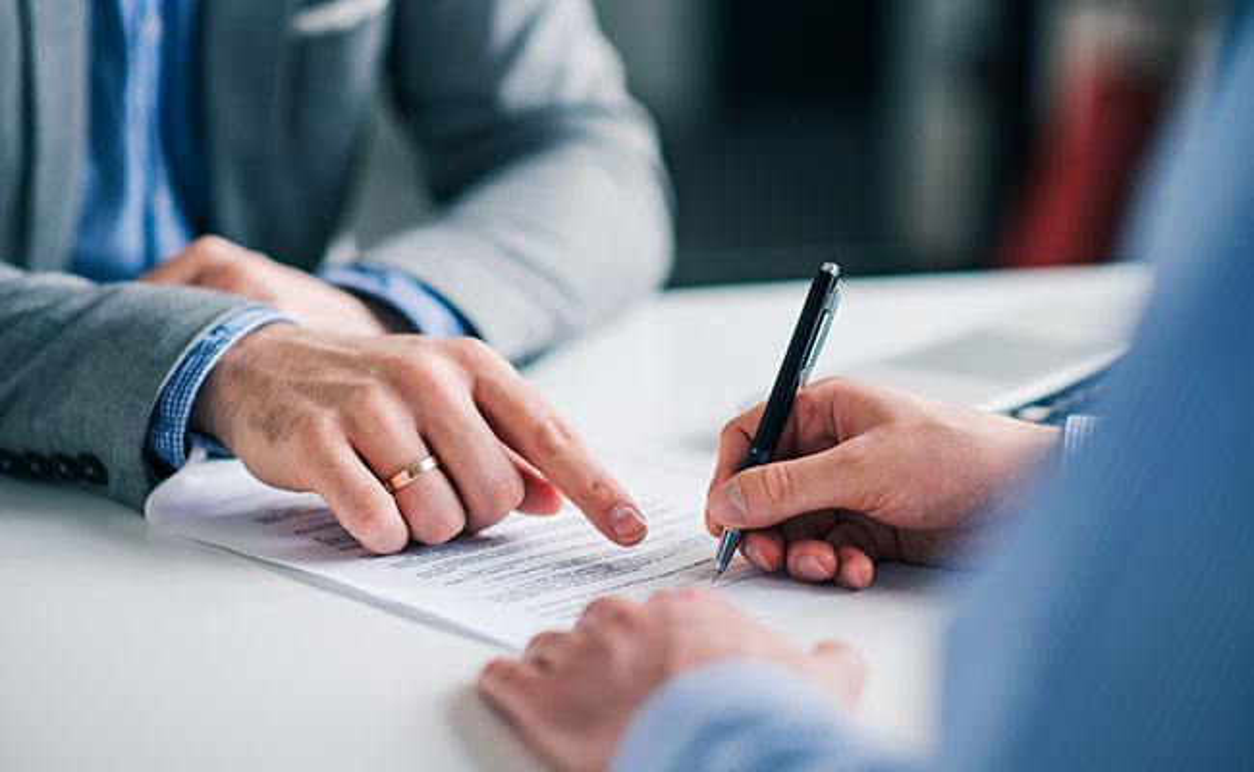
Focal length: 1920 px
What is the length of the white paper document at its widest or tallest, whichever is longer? About 29.1 cm, I think.
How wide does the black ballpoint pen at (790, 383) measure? That'd be about 1.0 cm.
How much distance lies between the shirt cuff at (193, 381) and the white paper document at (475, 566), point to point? 15.7 cm
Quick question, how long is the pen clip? Around 4.2 cm long.
